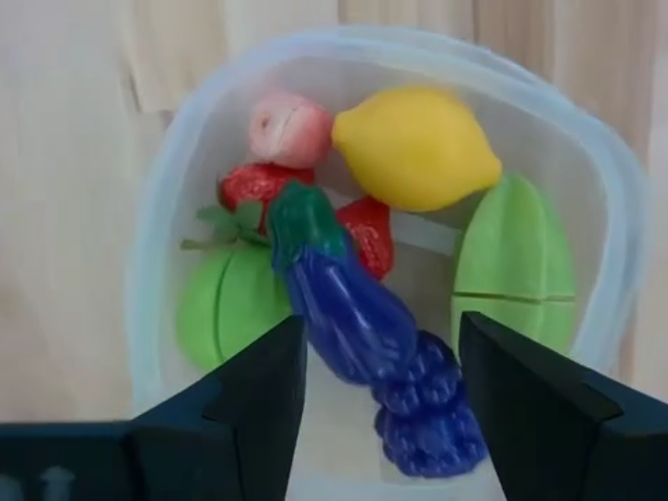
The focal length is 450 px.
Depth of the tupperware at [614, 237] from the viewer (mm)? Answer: The camera is 157 mm from the tupperware at [614, 237].
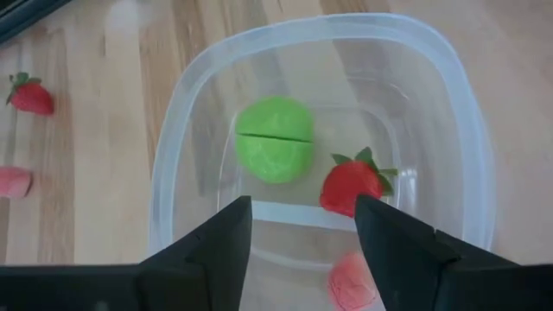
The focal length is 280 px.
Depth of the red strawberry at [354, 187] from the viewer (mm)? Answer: The camera is 147 mm from the red strawberry at [354, 187].
